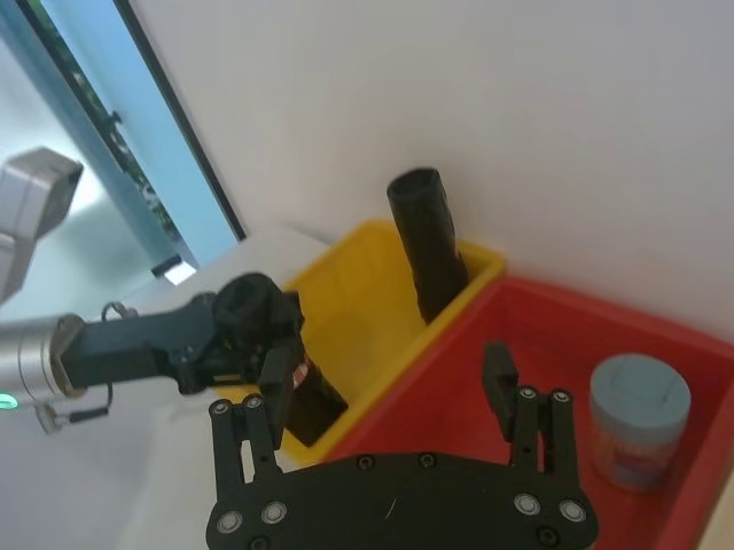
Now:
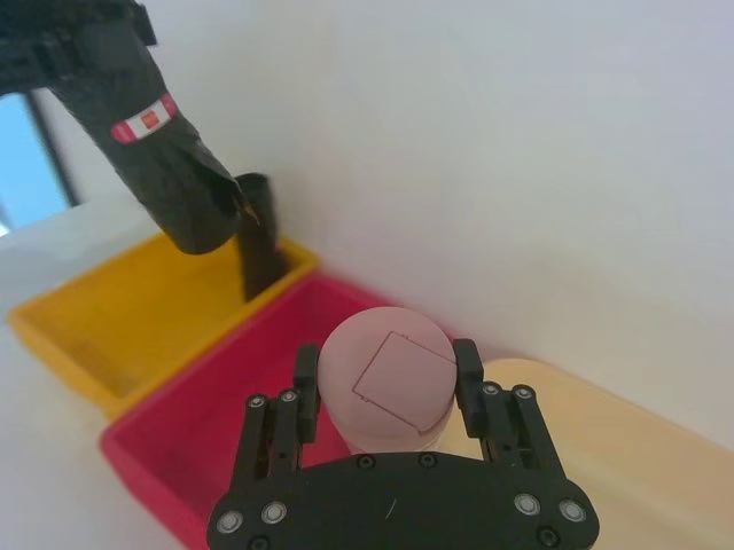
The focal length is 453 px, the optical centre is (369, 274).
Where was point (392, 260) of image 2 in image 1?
[612, 248]
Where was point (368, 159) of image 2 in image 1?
[568, 120]
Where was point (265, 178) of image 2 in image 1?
[433, 172]
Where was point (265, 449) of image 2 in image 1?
on the gripper
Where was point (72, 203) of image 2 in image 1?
[241, 236]
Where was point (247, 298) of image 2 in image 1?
[428, 318]
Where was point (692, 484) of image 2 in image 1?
out of view
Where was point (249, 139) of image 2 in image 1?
[406, 132]
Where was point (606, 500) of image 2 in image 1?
out of view
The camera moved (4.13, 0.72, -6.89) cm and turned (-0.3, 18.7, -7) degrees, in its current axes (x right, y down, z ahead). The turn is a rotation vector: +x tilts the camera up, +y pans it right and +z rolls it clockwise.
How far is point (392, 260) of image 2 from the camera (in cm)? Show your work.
Match in image 1: (612, 248)
Lens distortion: small
With the camera's turn undone = (612, 248) rotated by (0.3, -18.7, 7) degrees = (447, 267)
Shift in x = 447 − 392 = 55 px
Pixels from centre = 447 − 369 = 78 px
Depth = (focal length × move right − pixels from centre × move ahead) ÷ shift = (453 × 4.13 − 78 × (-6.89)) ÷ 55 = (1870.89 − (-537.42)) ÷ 55 = 2408.31 ÷ 55 = 43.8 cm
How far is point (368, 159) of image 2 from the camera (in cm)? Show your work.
Match in image 1: (568, 120)
Lens distortion: small
With the camera's turn undone = (568, 120) rotated by (0.3, -18.7, 7) degrees = (425, 145)
Shift in x = 425 − 368 = 57 px
Pixels from centre = 425 − 369 = 56 px
Depth = (focal length × move right − pixels from centre × move ahead) ÷ shift = (453 × 4.13 − 56 × (-6.89)) ÷ 57 = (1870.89 − (-385.84)) ÷ 57 = 2256.73 ÷ 57 = 39.6 cm
